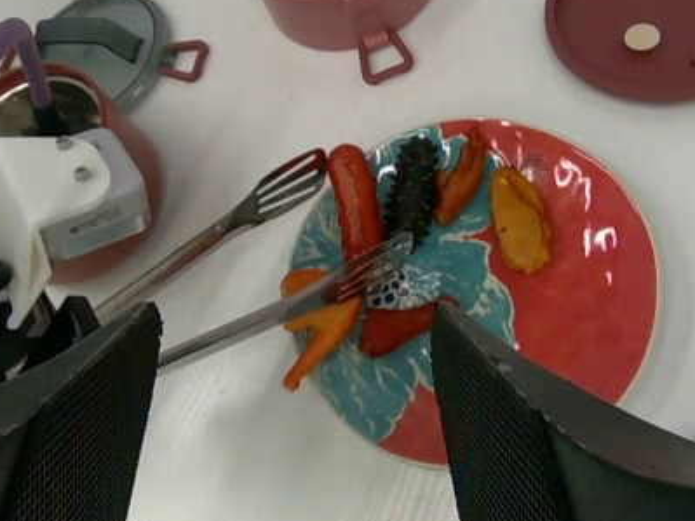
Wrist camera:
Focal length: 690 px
Report the point-to-point distance between the carrot at pixel (x=321, y=331) and the plate at pixel (x=620, y=300). Measure in m. -> 0.167 m
Please identify which of the plate at pixel (x=620, y=300) and the point at (x=178, y=464) is nearest the camera. -> the plate at pixel (x=620, y=300)
Compared with the point at (x=556, y=344), is the point at (x=650, y=450) farther from the camera? Return a boolean. -> false
Need to know the nearer one: the point at (x=525, y=441) or the carrot at pixel (x=321, y=331). -> the point at (x=525, y=441)
Out of the point at (x=143, y=326) and the sausage at pixel (x=354, y=199), which is closer in? -> the point at (x=143, y=326)
Taking depth into account, what's the distance between the sausage at pixel (x=354, y=199) and the point at (x=525, y=441) (m)? -> 0.338 m
